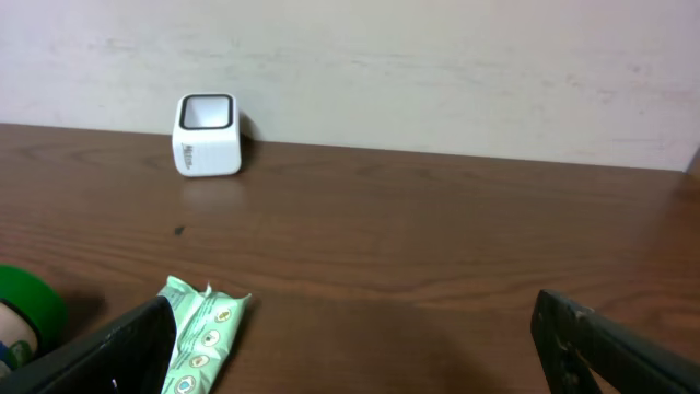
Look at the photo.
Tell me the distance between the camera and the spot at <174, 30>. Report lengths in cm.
Maybe 54.2 centimeters.
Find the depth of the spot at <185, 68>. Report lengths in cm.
Its depth is about 57.1 centimeters.
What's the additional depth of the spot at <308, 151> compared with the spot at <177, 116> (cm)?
Roughly 9.9 centimeters farther from the camera.
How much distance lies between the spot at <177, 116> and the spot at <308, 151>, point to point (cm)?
That's roughly 20.4 centimeters.
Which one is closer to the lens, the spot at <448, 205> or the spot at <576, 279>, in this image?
I'd say the spot at <576, 279>.
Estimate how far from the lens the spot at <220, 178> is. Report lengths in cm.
I'd estimate 50.2 centimeters.
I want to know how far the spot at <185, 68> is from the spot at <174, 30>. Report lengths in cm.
Roughly 5.7 centimeters.
